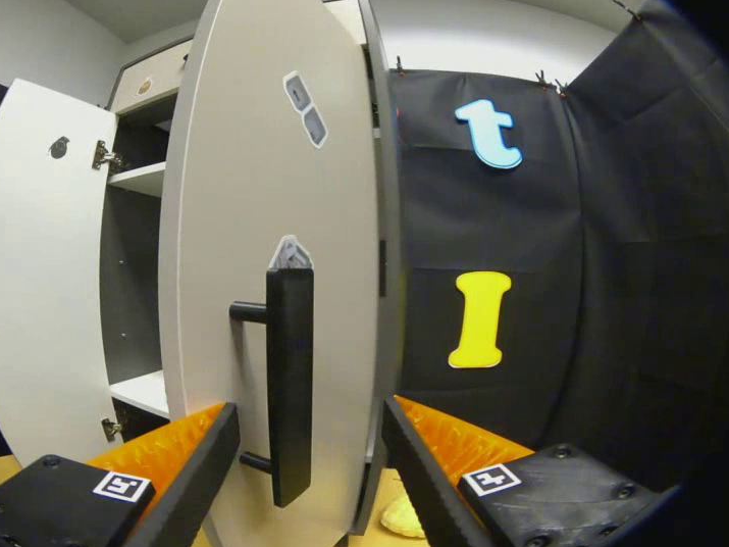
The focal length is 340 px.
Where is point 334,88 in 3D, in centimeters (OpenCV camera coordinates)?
(-1.8, -18.6, 24.6)

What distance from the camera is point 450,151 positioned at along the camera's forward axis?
2.862ft

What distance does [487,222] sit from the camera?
0.863 m

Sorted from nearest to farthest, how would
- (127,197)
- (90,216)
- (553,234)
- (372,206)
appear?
1. (372,206)
2. (90,216)
3. (127,197)
4. (553,234)

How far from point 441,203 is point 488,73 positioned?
1.989 ft

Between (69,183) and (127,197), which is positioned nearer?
(69,183)

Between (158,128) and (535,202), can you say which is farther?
(535,202)

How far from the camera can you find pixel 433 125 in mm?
877

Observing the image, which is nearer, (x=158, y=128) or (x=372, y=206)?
(x=372, y=206)

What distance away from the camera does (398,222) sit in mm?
330

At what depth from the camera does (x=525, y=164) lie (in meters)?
0.843

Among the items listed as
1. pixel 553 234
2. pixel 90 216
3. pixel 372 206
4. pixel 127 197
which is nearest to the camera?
pixel 372 206

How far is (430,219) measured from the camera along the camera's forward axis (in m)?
0.881

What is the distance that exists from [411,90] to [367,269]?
0.898 meters

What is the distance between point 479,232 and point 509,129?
0.393m

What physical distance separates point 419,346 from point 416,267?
0.248m

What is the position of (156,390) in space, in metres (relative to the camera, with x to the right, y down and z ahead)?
(-0.385, 0.266, 0.494)

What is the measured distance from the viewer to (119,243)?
495 millimetres

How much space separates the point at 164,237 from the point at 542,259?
0.947m

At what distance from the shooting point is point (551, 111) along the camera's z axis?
0.826 meters

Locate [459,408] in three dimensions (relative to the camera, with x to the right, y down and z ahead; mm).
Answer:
(304, 458, 881)

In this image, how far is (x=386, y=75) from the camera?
33.7 centimetres

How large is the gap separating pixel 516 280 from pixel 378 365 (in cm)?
67.3
